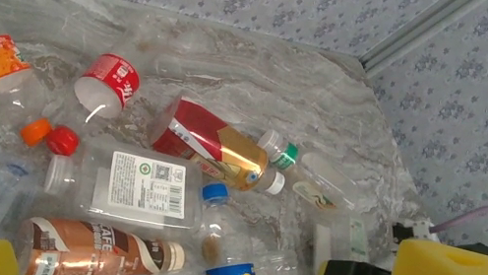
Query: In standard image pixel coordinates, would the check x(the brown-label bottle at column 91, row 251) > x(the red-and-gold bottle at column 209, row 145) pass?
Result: no
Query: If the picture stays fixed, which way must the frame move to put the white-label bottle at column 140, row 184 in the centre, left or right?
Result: left
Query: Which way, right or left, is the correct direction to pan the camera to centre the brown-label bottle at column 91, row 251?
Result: left
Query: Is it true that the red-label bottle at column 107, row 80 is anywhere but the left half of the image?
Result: no
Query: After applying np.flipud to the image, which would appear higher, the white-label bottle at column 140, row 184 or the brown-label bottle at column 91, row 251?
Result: the brown-label bottle
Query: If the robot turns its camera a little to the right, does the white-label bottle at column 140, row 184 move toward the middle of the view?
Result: no
